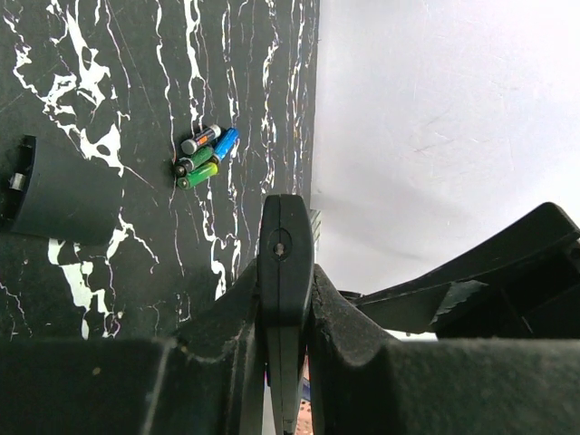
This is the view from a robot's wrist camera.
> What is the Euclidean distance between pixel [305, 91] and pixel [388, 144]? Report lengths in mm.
As the crow flies, pixel [305, 91] to pixel [388, 144] is 200 millimeters.
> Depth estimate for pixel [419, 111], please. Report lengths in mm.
Along the camera's viewing axis, pixel [419, 111] is 665 millimeters out.
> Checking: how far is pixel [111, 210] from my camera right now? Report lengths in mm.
The z-distance from the camera to pixel [111, 210] is 197 millimeters.
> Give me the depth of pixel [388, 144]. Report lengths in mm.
The distance between the lens and pixel [388, 144] is 699 millimeters.
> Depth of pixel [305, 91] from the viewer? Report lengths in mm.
Pixel [305, 91] has a depth from the camera of 582 millimeters.
